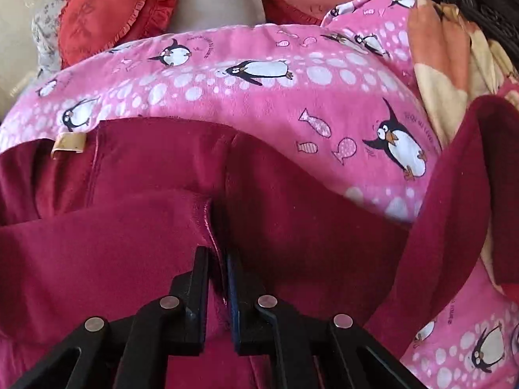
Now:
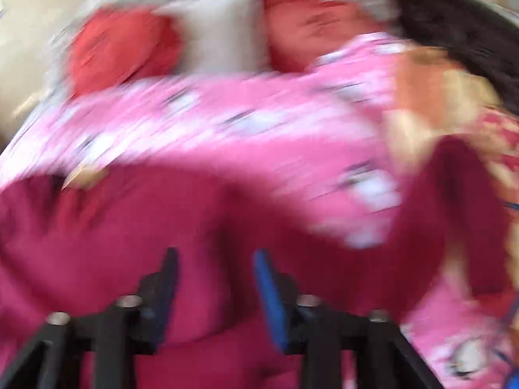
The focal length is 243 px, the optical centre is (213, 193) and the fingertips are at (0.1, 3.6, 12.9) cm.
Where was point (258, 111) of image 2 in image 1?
[268, 57]
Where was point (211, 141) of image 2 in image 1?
[216, 90]
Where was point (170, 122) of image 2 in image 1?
[168, 72]
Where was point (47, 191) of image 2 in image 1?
[30, 164]
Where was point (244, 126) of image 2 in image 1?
[255, 72]
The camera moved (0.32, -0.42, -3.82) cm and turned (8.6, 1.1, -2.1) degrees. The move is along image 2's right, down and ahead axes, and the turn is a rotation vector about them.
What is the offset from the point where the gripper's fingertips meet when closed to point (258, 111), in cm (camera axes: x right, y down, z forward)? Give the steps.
Same point in image 1: (268, 57)
Lens distortion: too large to triangulate
Estimated depth ≈ 24.5 cm
Right of the camera ≈ 4.8 cm
Down from the camera ≈ -8.7 cm
Offset = (right, down, depth) - fingertips = (4.8, -8.7, 24.5) - (0.1, 3.6, 12.9) = (4.7, -12.3, 11.6) cm
Is that point where the fingertips would close? no
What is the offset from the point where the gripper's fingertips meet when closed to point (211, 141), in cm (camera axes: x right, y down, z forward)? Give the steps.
Same point in image 1: (216, 90)
Lens distortion: too large to triangulate
Estimated depth ≈ 22.5 cm
Right of the camera = (x - centre x) * depth / focal length = (211 - 213) * 22.5 / 243 = -0.2 cm
Down from the camera = (y - centre y) * depth / focal length = (141 - 193) * 22.5 / 243 = -4.8 cm
Offset = (right, down, depth) - fingertips = (-0.2, -4.8, 22.5) - (0.1, 3.6, 12.9) = (-0.3, -8.4, 9.6) cm
Is that point where the fingertips would close? no
